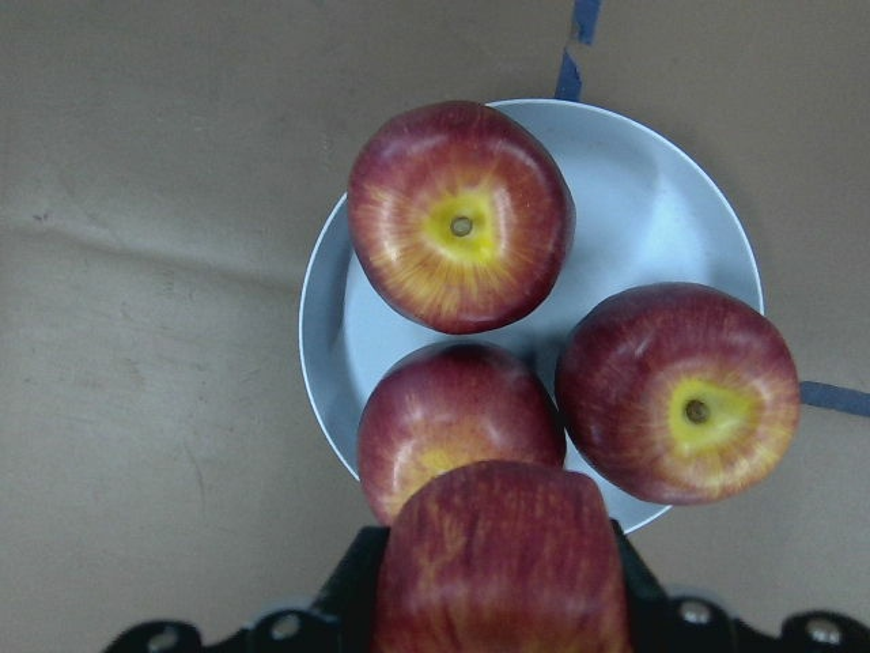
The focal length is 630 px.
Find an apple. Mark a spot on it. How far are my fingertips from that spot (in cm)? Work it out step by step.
Where the fingertips would meet: at (484, 554), depth ≈ 16.0 cm
Apple: at (460, 204), depth ≈ 19.4 cm
Ahead = object depth − fingertip depth = 19.4 − 16.0 = 3.4 cm
Right of the fingertips ≈ -0.5 cm
Down from the fingertips ≈ -9.5 cm
Straight-line distance = √(ahead² + right² + down²) = √(3.4² + (-0.5)² + (-9.5)²) = 10.1 cm
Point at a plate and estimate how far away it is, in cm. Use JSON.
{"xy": [657, 221], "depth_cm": 25.6}
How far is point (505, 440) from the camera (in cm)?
20.9
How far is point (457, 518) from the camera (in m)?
0.125
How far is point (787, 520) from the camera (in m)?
0.278
